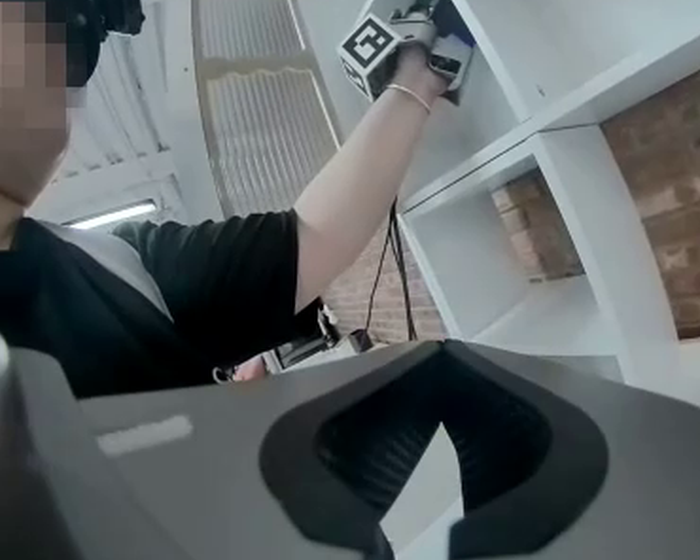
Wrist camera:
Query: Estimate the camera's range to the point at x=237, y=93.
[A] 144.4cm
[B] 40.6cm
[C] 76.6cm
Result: B
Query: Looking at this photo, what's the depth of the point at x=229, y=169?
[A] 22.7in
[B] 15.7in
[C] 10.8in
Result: B
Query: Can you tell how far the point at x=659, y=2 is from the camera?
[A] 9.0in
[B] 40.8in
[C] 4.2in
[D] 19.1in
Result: C
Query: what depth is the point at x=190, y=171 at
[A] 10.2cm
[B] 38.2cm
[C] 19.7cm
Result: B
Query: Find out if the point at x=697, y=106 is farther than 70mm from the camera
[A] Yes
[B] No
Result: A
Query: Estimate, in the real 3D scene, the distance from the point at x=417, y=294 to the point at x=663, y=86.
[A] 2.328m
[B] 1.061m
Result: B
